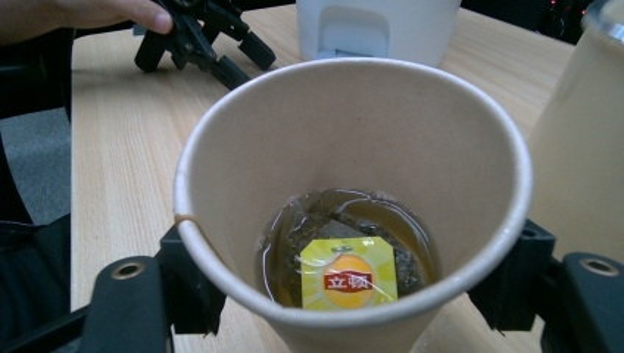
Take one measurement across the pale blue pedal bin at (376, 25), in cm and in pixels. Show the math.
True size ≈ 15.8 cm
Edges: (299, 33), (451, 33)
Apparent size = 451 − 299 = 152 px
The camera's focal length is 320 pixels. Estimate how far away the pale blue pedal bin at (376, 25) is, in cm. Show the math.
Distance from the camera = focal length × true size ÷ apparent size = 320 × 15.8 ÷ 152 = 33.3 cm
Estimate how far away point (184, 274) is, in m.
0.07
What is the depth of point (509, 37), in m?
0.45
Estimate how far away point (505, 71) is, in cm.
37.1
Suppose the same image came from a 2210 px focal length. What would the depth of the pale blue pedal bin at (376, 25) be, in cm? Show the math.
Distance from the camera = focal length × true size ÷ apparent size = 2210 × 15.8 ÷ 152 = 229.7 cm
